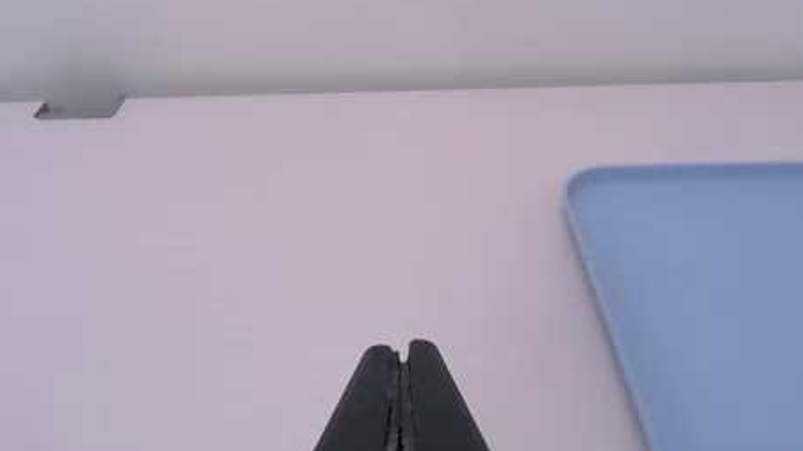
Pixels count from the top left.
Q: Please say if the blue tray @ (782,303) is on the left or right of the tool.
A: Going by the photo, right.
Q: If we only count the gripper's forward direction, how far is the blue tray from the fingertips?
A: The blue tray: 212 mm.
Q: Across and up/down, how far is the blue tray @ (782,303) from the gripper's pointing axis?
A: It's 196 mm to the right and 166 mm down.
